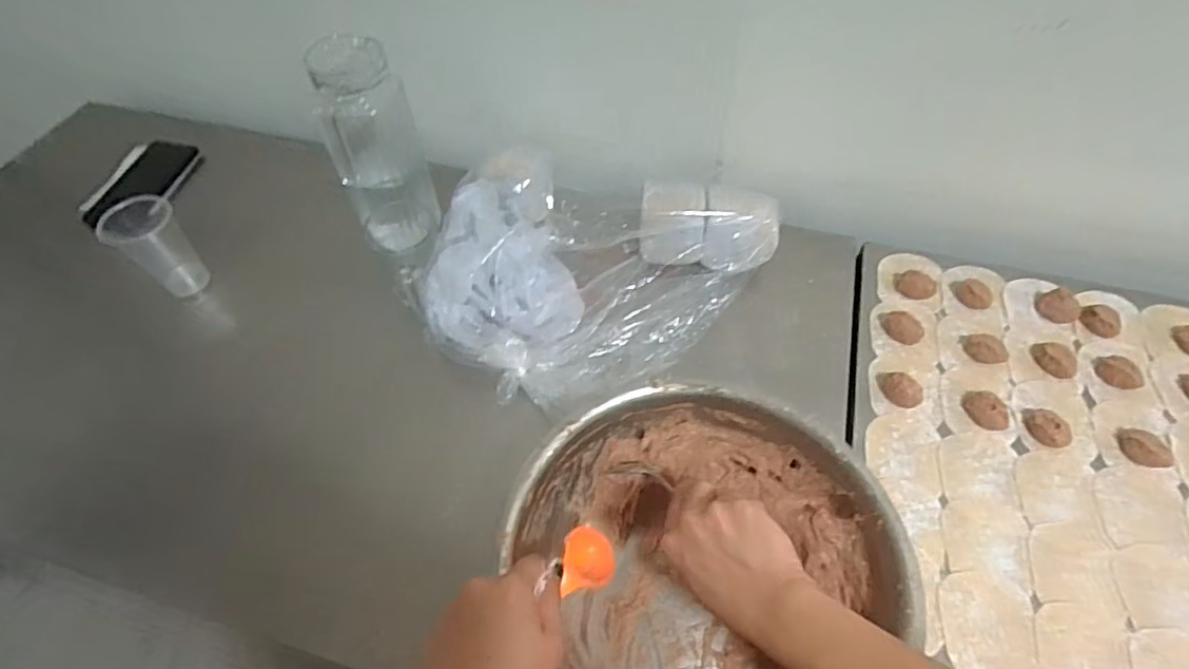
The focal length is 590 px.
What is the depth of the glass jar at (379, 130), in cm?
64.1
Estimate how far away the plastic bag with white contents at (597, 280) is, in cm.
67.9
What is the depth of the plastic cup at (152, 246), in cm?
69.9
